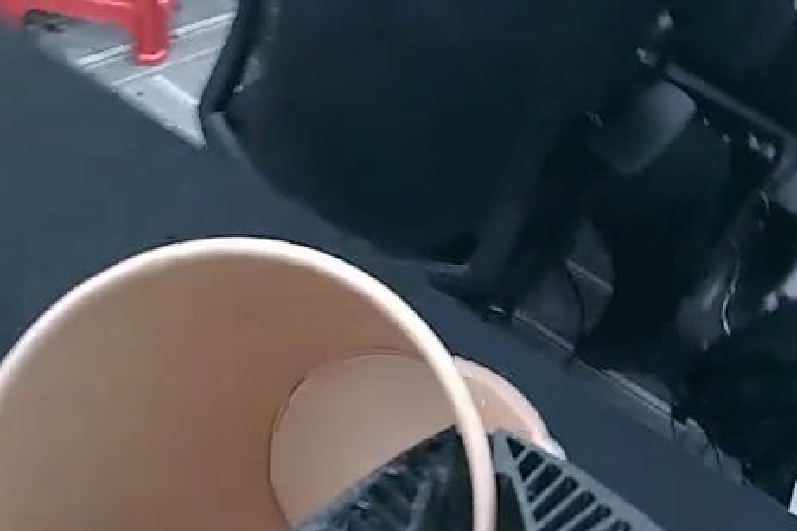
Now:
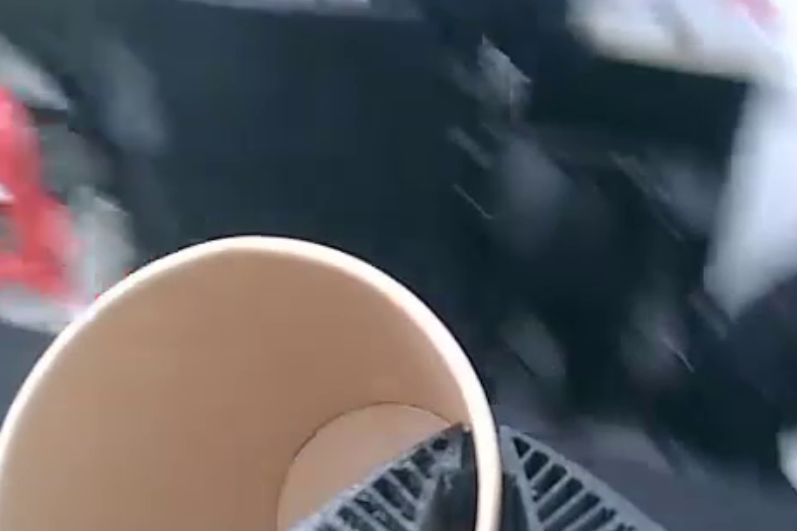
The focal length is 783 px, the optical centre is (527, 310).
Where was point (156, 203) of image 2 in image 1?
[281, 4]
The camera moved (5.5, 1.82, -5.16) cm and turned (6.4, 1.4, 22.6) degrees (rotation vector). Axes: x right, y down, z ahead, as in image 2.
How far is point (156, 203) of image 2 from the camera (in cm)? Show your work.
Match in image 1: (281, 4)
Lens distortion: small
Without the rotation = (281, 4) rotated by (-6.4, -1.4, -22.6) degrees = (187, 214)
Shift in x = 187 - 156 = 31 px
Pixels from centre = 187 - 527 = -340 px
Depth = (focal length * move right - pixels from centre * move ahead) / shift = (783 * 5.5 - (-340) * (-5.16)) / 31 = (4306.5 - 1754.4) / 31 = 2552.1 / 31 = 82.3 cm
